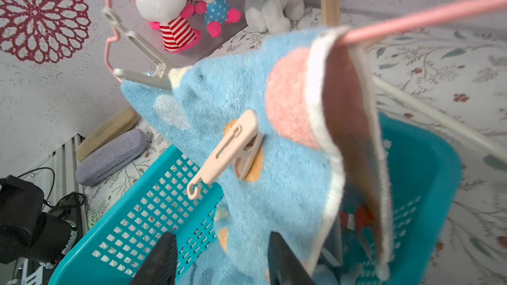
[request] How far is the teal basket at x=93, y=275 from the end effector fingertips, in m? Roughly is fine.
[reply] 0.26
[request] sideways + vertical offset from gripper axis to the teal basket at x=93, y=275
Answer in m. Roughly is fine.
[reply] 0.16 left, then 0.19 down
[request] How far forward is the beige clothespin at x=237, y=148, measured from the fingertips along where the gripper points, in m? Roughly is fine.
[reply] 0.05
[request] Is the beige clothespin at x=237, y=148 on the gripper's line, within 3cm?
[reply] yes
